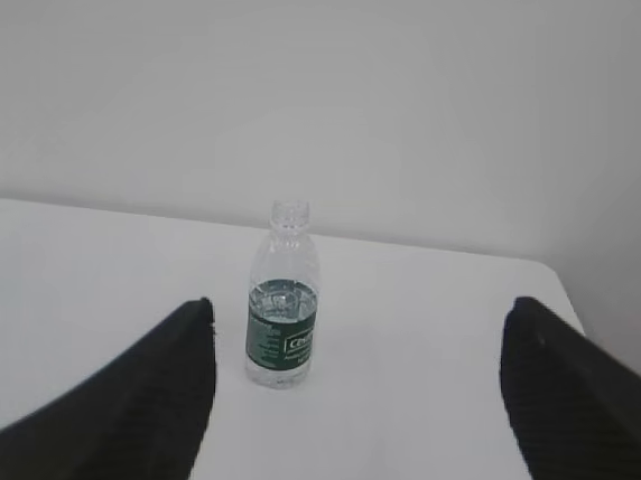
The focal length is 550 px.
Question: Please work out how wide the bottle is.
Answer: 57 millimeters

Question: From the camera, how far is the bottle?
Answer: 446 millimeters

